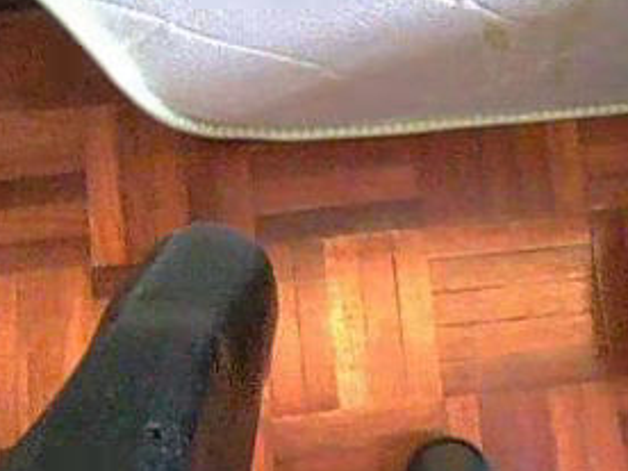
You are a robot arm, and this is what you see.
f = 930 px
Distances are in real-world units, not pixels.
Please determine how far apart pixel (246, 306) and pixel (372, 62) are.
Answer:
17.7 inches
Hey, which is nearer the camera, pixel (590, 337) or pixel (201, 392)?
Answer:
Pixel (201, 392)
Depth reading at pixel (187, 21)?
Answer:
17.7 inches
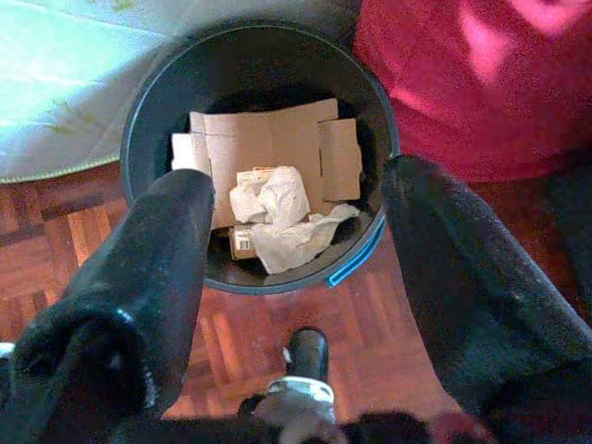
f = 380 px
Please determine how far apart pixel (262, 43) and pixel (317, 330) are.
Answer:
17.3 inches
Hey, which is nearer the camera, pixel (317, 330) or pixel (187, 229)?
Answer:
Pixel (187, 229)
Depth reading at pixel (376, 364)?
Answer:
24.4 inches
